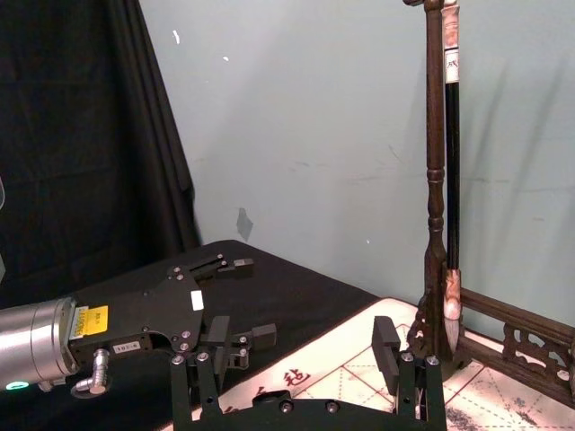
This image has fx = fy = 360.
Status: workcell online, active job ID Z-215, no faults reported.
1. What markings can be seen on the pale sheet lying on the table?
It has printed grid lines, some of them dashed, and dark brush-like characters.
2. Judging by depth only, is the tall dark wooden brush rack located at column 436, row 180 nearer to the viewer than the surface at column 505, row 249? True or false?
true
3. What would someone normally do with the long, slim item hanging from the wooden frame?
Brush painting or calligraphy
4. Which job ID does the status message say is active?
Z-215
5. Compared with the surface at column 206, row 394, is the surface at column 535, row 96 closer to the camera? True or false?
false
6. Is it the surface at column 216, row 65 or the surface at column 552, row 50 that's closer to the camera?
the surface at column 552, row 50
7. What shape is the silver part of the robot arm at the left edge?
It is a rounded cylinder.
